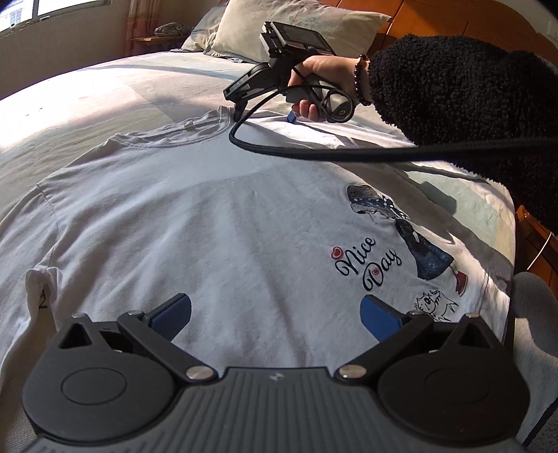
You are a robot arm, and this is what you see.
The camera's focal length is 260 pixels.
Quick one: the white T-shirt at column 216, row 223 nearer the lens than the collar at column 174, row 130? Yes
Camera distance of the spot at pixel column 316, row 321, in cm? It's 18.2cm away.
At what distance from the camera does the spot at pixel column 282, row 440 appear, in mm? Depth: 39mm.
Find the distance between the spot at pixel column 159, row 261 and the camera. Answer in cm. The spot at pixel column 159, row 261 sits about 19.0cm away.
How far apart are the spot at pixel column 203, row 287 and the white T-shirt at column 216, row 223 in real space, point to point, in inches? About 2.7in apart.
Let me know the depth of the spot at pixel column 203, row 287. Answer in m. Its depth is about 0.183m.
